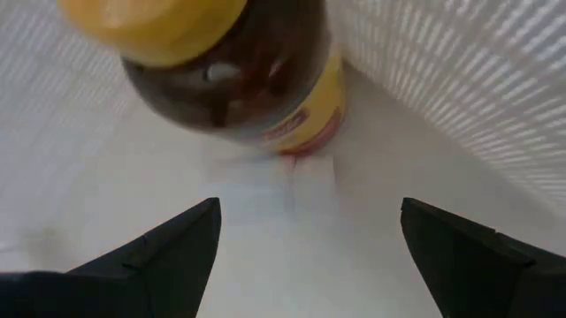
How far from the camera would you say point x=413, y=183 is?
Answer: 16.0 centimeters
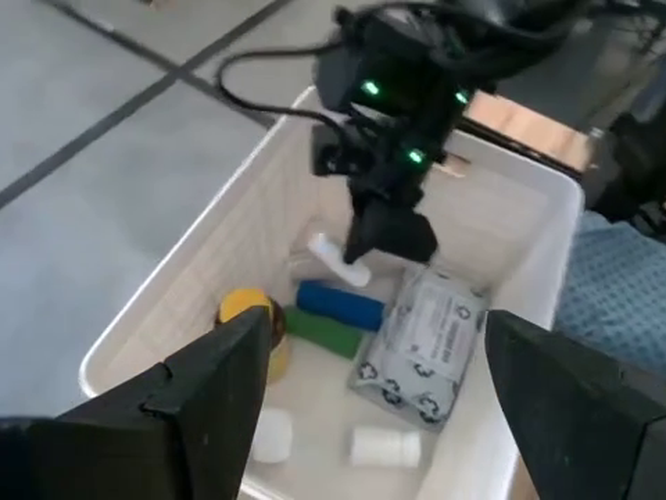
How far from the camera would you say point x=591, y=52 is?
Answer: 208.6 centimeters
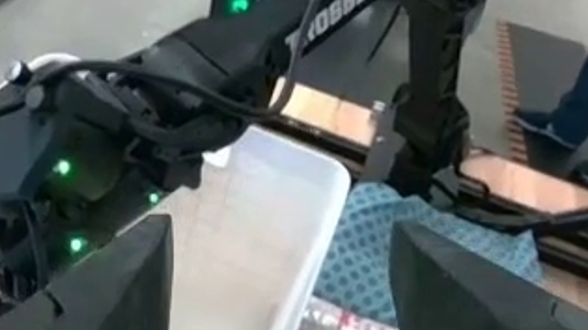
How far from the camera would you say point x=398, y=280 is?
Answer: 10.3 centimeters
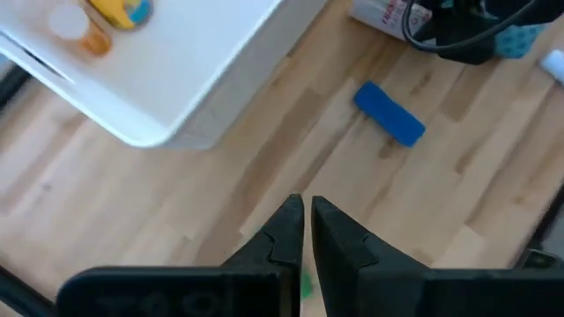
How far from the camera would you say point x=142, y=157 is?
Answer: 40.3 centimeters
